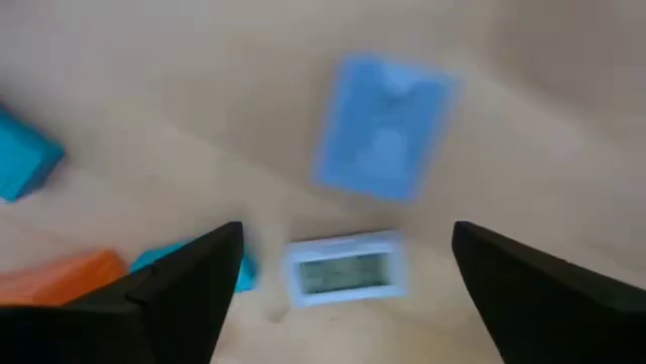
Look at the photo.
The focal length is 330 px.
how far is the blue block at (383, 125) off the gripper centerline, left or right in cm? Digits only. Use signs: + is right.

1.4

how much further forward from the gripper tips to the blue block at (383, 125)
Report lengths in cm. Digits only.

3.3

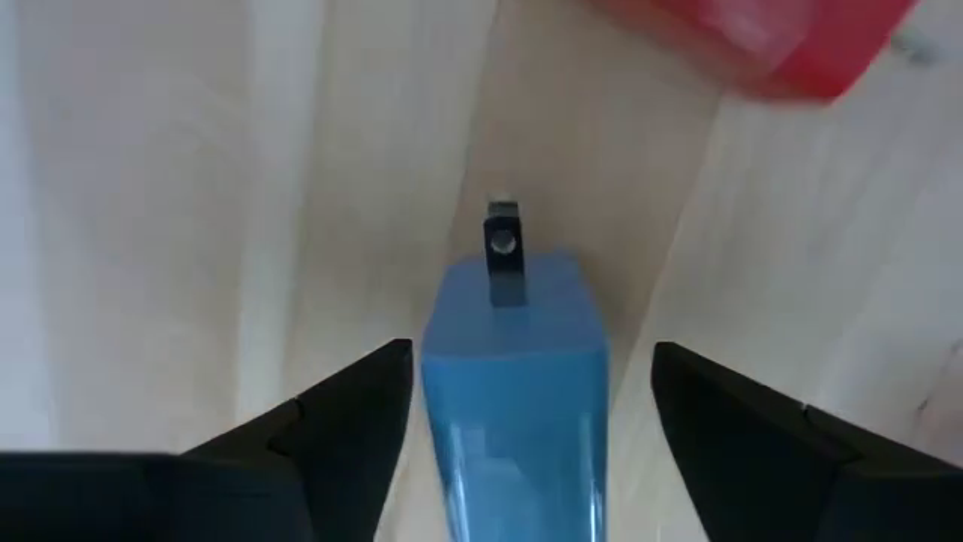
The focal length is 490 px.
how far is the small blue rectangular block at (513, 375) off the gripper centerline, left or right in cm? Digits only. Count right as positive.

-0.6

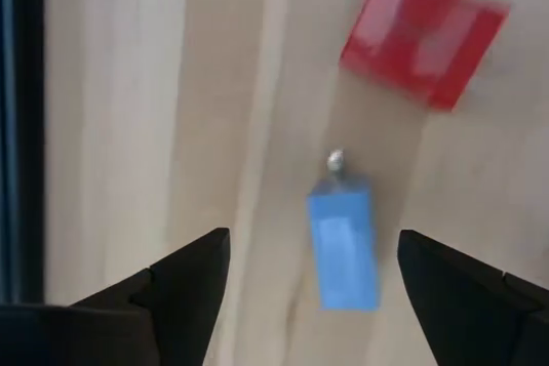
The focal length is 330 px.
how far is the blue block at (343, 249) off the gripper centerline, left or right in cm? Digits only. Use signs: + is right.

1.8

